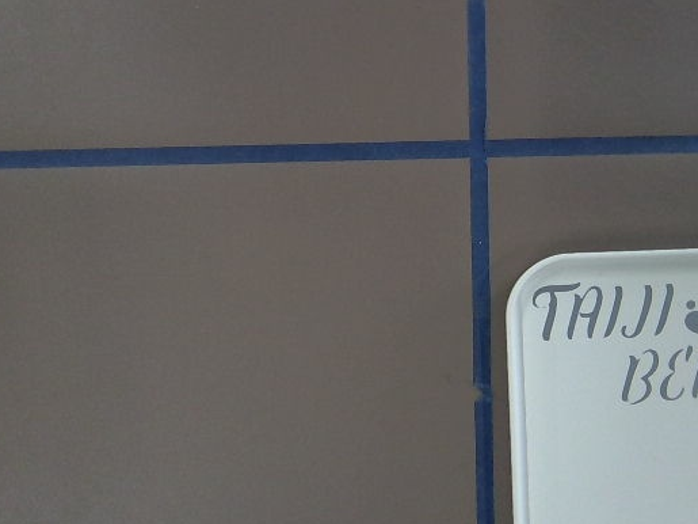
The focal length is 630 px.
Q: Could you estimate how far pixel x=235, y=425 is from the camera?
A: Maybe 35.6cm.
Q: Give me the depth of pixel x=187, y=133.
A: About 35.3cm from the camera.
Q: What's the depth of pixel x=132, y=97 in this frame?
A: Maybe 35.3cm.
